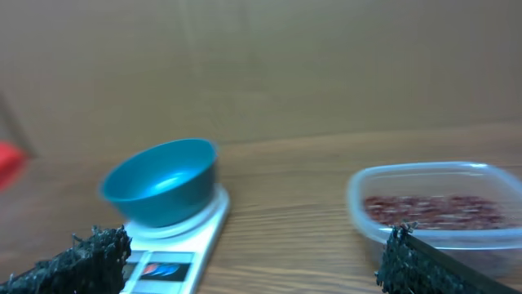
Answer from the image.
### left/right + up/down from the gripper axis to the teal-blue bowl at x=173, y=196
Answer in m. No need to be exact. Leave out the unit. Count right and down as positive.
-0.11, 0.12

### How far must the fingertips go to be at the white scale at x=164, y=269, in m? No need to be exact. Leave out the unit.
0.27

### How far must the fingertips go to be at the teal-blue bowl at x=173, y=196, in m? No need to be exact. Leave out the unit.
0.25

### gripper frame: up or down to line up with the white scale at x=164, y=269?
down

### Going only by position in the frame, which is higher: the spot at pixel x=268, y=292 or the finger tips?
the finger tips

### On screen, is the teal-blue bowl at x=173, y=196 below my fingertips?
no

